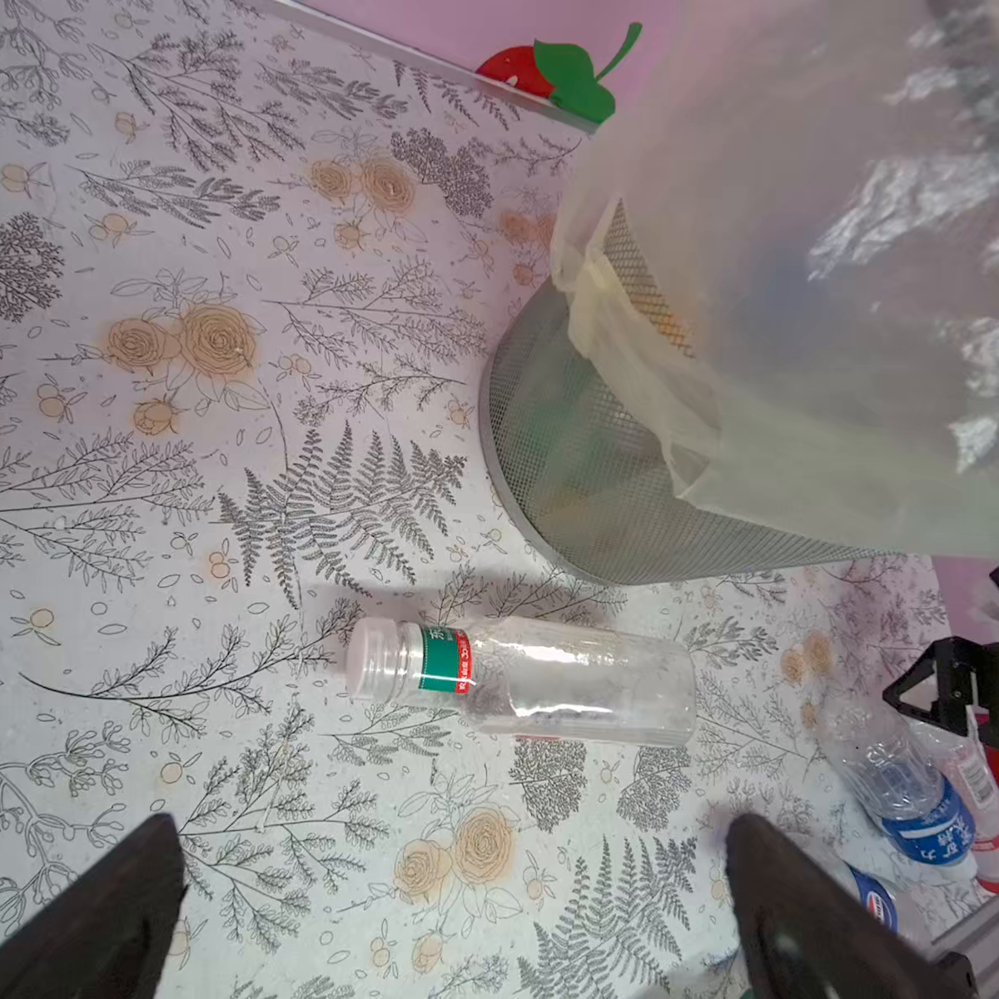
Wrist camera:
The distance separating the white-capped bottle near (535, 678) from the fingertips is 19.9 cm.
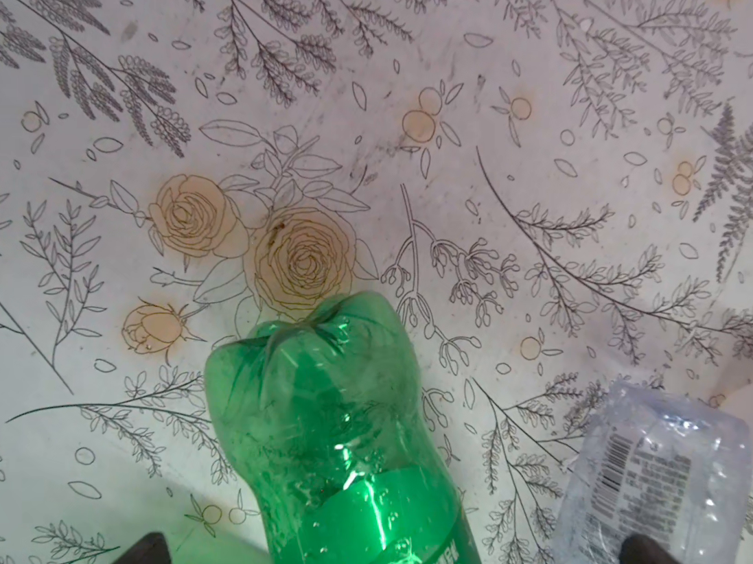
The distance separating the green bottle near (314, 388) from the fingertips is 4.8 cm.
